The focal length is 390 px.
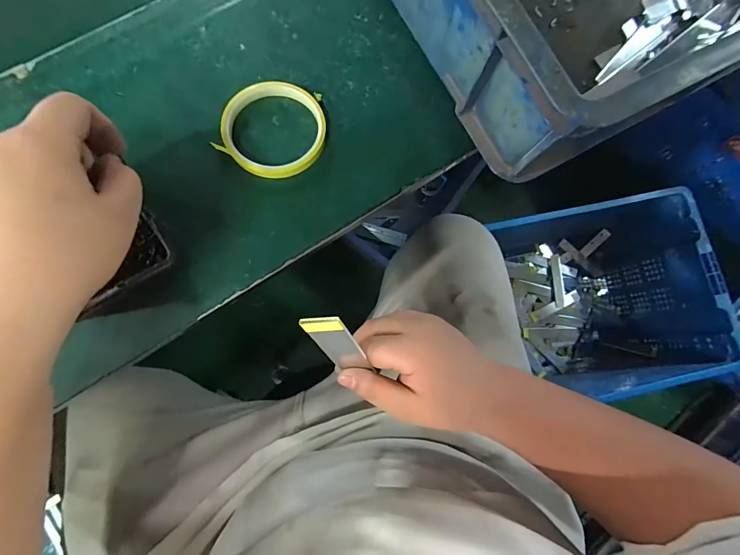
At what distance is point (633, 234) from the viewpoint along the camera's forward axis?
102.6 cm

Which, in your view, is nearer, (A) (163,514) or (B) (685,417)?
(A) (163,514)

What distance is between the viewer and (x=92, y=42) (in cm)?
36.3

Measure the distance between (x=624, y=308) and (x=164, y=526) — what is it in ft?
3.89

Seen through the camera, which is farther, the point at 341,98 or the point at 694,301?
the point at 694,301

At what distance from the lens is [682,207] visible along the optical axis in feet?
2.85

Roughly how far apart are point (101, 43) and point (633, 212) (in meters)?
1.13

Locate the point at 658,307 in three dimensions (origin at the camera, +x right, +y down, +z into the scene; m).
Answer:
(0.747, 0.078, 1.002)

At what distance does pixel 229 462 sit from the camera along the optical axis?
1.374 feet

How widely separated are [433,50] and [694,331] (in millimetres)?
950

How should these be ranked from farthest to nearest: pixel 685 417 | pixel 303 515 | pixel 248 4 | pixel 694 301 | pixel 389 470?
pixel 685 417 > pixel 694 301 > pixel 248 4 > pixel 389 470 > pixel 303 515

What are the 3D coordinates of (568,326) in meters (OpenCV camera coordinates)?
(0.549, 0.135, 1.070)

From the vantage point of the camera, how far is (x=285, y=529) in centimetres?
30.2

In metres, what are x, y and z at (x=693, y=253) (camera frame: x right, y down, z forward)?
(0.736, -0.054, 0.882)

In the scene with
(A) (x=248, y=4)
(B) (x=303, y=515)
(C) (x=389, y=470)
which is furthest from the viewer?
(A) (x=248, y=4)

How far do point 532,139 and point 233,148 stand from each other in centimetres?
25.3

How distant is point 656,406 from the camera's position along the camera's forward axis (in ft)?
3.75

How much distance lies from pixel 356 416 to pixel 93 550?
292 millimetres

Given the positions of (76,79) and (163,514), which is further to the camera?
(163,514)

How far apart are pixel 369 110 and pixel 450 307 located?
0.806 feet

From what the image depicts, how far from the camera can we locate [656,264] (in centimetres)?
98.7

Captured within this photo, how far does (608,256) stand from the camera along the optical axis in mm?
1116

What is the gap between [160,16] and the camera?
0.37 metres
